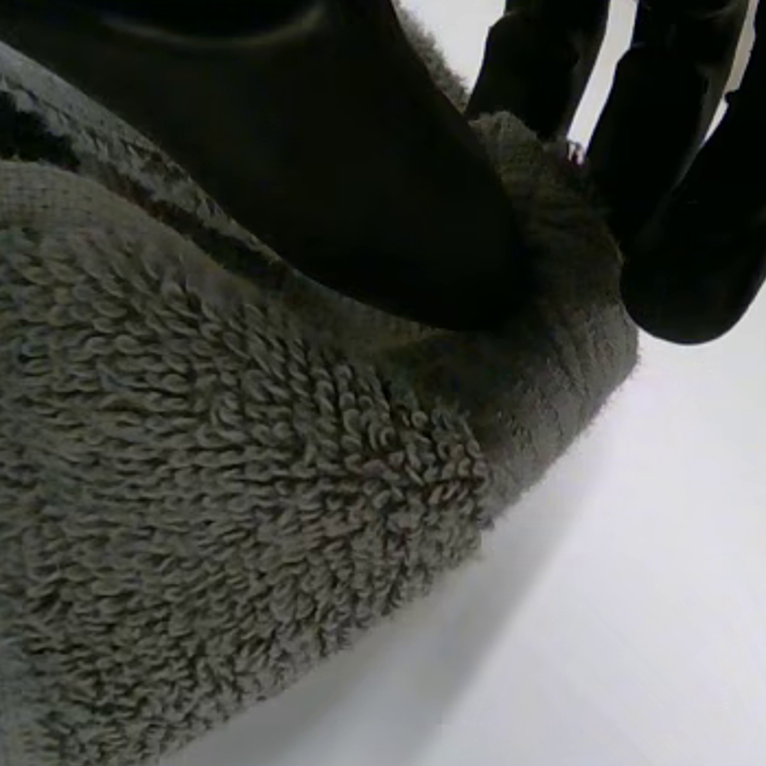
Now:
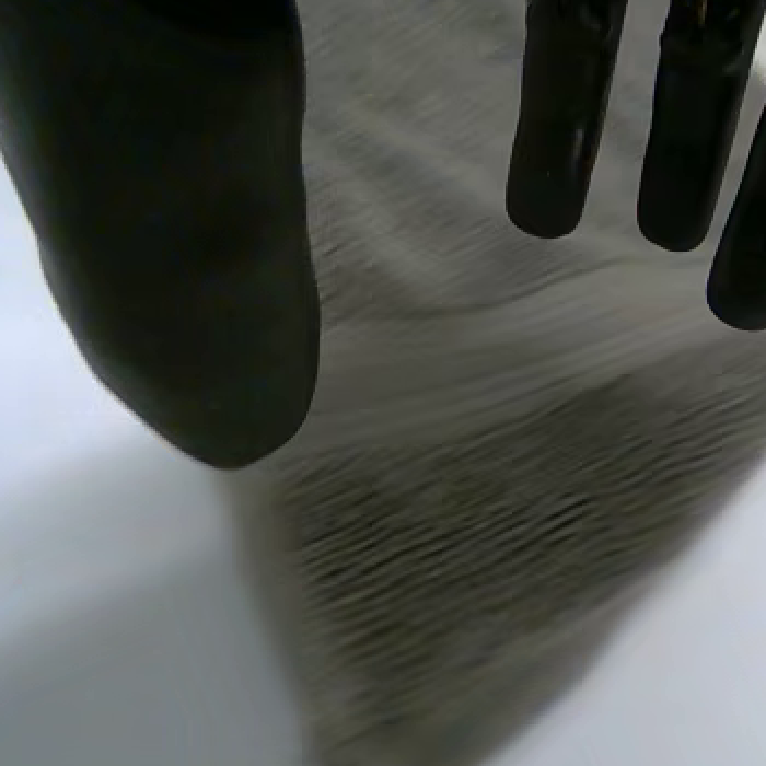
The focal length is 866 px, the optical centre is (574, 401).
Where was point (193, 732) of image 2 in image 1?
out of view
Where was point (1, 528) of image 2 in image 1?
out of view
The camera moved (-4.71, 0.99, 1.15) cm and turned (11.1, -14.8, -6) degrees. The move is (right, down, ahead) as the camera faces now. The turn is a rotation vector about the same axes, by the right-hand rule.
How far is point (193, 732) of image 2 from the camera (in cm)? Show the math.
Same point in image 1: out of view, so can't triangulate
Depth ≈ 13.9 cm
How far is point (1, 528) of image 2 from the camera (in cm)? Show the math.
Same point in image 1: out of view, so can't triangulate
Depth ≈ 14.2 cm
